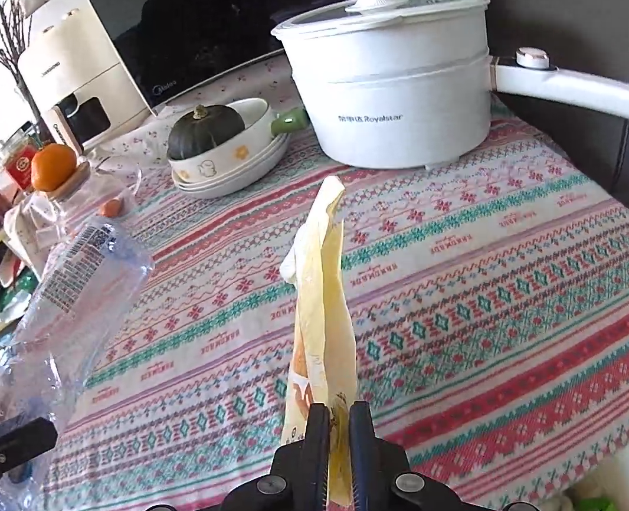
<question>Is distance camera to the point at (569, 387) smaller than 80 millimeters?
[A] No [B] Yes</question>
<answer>[A]</answer>
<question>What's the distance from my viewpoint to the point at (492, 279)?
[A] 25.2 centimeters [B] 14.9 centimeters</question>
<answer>[A]</answer>
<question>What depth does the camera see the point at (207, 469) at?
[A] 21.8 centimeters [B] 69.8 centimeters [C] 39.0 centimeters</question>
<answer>[A]</answer>
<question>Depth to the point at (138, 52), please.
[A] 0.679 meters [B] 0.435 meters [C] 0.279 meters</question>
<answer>[B]</answer>
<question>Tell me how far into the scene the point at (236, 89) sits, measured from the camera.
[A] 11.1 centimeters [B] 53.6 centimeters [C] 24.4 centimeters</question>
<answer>[B]</answer>
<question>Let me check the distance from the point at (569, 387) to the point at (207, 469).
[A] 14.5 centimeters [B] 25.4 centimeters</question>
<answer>[B]</answer>
